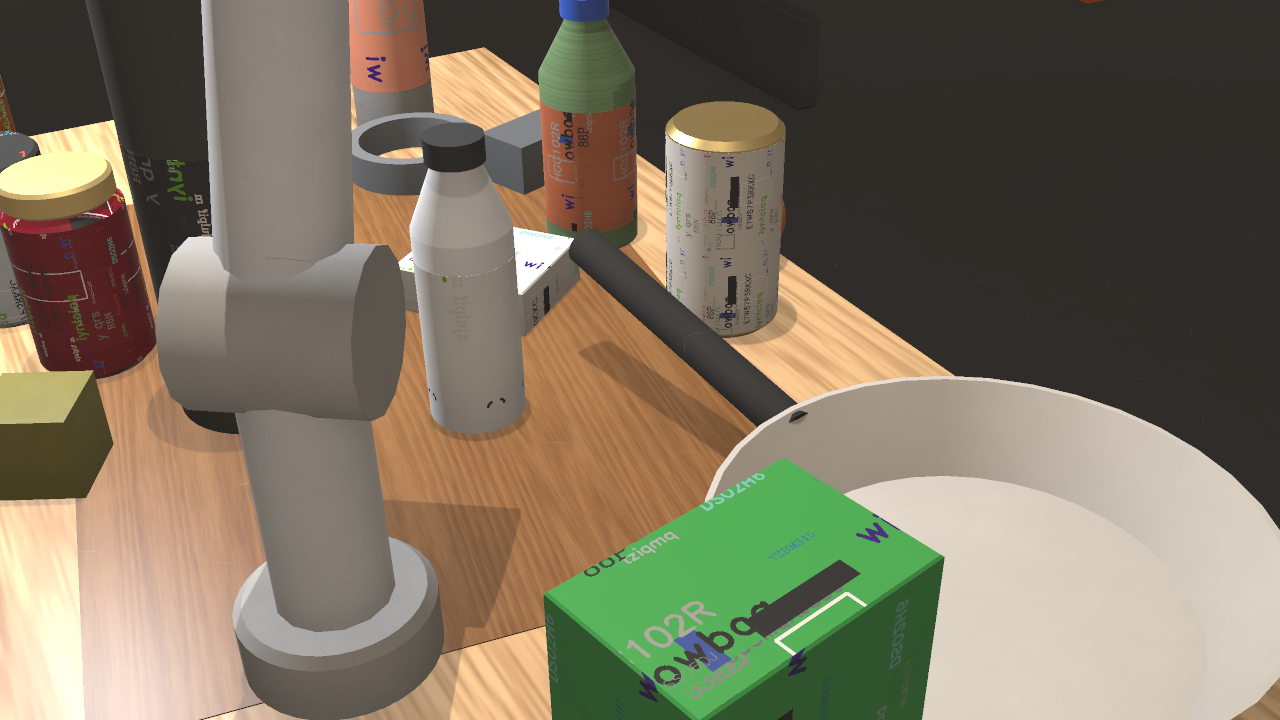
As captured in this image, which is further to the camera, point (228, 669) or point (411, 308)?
point (411, 308)

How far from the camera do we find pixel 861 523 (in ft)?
1.25

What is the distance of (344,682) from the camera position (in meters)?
0.52

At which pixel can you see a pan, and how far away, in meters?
(1025, 526), 0.625 meters

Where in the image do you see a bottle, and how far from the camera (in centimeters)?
(466, 286), 65.4 centimeters

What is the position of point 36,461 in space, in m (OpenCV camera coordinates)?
(-0.291, 0.049, 0.647)

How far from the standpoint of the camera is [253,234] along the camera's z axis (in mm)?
450

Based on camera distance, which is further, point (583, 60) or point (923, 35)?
point (923, 35)

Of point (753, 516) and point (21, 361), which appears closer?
point (753, 516)

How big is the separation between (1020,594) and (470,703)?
24.1 cm

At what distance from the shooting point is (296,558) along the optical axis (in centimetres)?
50.9

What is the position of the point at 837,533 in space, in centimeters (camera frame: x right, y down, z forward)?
(5.6, 4.9, 37.8)

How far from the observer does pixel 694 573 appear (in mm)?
364

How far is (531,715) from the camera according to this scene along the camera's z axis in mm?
537

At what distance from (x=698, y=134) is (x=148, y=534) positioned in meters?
0.34

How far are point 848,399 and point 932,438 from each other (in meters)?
0.05

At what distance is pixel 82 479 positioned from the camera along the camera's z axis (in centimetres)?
65.6

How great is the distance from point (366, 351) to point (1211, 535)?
1.222 feet

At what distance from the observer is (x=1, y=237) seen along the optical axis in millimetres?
766
